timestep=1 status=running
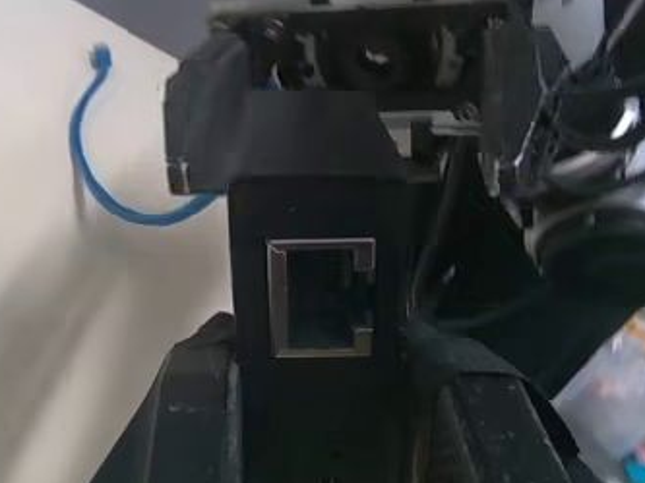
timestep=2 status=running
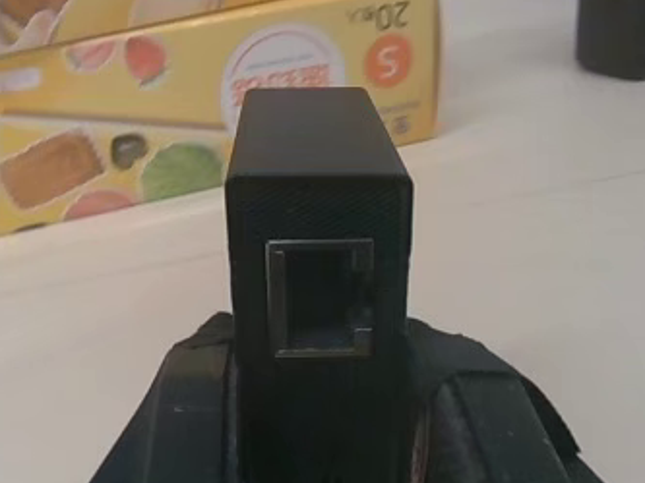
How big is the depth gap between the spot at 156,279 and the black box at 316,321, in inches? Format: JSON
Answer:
{"answer_in": 5.7}
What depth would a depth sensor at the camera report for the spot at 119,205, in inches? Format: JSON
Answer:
{"answer_in": 10.5}
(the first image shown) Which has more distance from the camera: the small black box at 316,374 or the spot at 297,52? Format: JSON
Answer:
{"answer": "spot at 297,52"}
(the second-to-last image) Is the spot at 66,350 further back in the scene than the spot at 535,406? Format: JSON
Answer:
{"answer": true}
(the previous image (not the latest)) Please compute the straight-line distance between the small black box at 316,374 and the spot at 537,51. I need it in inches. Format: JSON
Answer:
{"answer_in": 4.1}
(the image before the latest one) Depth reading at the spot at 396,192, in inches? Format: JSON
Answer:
{"answer_in": 3.3}
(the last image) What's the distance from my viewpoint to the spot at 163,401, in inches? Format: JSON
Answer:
{"answer_in": 2.9}
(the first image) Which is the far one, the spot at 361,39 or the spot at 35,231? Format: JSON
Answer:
{"answer": "spot at 35,231"}
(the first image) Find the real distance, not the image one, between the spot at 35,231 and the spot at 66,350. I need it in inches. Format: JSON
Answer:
{"answer_in": 2.8}
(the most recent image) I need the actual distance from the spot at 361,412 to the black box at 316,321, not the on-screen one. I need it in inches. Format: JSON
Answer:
{"answer_in": 0.5}
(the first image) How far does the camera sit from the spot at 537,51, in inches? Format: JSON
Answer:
{"answer_in": 6.4}
